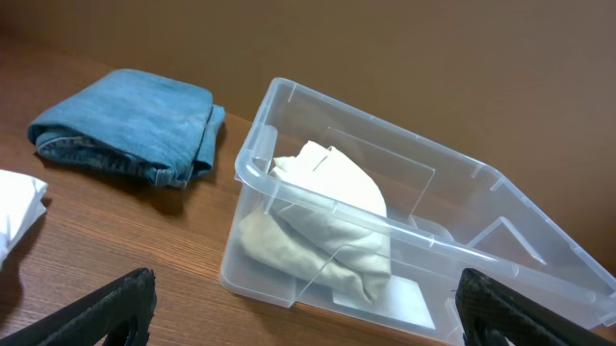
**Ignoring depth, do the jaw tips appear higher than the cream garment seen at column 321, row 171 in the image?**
No.

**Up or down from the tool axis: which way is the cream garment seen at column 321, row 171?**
Down.

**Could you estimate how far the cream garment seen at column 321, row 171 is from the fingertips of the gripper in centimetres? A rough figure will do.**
28 centimetres.

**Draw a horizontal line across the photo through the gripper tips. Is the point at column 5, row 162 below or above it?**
Above.

